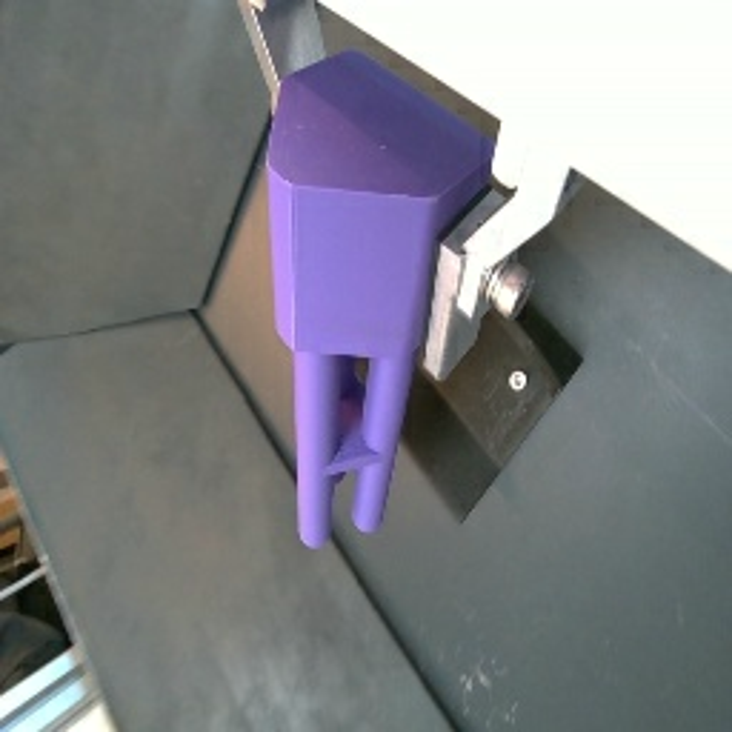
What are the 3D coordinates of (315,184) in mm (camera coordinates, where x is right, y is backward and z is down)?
(-10, -105, -32)

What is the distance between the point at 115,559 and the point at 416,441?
285mm

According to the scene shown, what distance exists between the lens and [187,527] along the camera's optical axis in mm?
402

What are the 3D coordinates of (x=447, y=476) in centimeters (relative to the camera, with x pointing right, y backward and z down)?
(6.1, -30.3, 5.6)

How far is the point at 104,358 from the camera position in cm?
46.1

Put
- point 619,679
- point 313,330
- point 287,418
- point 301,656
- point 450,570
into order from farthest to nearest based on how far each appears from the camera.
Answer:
1. point 287,418
2. point 301,656
3. point 450,570
4. point 619,679
5. point 313,330

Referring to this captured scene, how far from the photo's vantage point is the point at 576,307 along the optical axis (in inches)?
10.84

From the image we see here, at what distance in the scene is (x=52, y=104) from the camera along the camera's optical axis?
371 mm

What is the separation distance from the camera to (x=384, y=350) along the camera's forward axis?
13.3 cm

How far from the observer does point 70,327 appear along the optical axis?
1.533ft

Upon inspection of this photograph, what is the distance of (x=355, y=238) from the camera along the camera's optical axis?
111 millimetres

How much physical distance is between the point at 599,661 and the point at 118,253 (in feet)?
1.563

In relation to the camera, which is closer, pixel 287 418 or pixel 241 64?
pixel 241 64

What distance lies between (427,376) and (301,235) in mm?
226

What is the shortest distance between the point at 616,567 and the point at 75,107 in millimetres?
486

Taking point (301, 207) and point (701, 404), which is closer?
point (301, 207)

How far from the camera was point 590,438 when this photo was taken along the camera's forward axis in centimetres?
27.9

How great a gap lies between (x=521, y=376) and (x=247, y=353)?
264 mm

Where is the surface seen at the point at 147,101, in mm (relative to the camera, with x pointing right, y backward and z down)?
(-177, -373, -168)

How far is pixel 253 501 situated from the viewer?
1.337ft

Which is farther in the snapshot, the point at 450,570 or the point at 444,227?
the point at 450,570

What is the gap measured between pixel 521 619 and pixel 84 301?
1.510 feet

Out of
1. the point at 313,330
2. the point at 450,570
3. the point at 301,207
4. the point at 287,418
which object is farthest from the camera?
the point at 287,418
